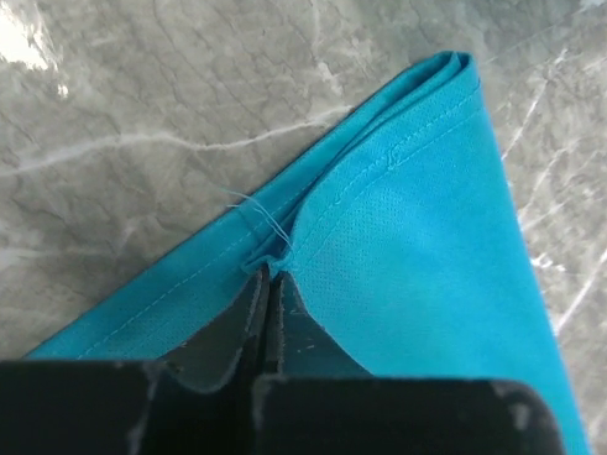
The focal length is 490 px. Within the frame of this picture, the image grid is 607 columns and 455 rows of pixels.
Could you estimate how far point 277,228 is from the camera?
0.162 metres

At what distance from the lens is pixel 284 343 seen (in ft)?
0.292

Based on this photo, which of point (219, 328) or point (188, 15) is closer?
point (219, 328)

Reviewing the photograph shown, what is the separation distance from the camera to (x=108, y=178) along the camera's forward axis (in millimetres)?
134

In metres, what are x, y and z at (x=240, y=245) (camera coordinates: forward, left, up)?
(0.157, 0.021, -0.006)

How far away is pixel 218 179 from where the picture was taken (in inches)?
5.97

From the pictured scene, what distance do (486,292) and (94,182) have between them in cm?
17.3

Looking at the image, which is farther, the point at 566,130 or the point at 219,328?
the point at 566,130

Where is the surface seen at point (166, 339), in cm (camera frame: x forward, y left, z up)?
(15.1, 4.3, -3.5)

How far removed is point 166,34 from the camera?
13.4cm

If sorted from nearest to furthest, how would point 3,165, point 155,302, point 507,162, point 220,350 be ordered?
point 220,350 < point 3,165 < point 155,302 < point 507,162

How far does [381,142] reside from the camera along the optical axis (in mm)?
175

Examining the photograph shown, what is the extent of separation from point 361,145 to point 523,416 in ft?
0.474

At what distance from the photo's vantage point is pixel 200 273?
0.153m

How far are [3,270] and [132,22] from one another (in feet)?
0.244

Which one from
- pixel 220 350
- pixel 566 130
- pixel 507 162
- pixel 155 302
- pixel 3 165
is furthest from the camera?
pixel 566 130

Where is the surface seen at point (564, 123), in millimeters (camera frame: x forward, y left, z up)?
(244, -131, 53)

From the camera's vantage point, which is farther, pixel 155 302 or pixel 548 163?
pixel 548 163

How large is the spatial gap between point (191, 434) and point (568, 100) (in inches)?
10.05

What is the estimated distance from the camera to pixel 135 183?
138 millimetres

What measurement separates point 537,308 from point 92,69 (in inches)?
8.95

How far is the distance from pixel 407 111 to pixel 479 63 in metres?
0.052

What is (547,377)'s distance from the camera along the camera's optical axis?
0.875 feet
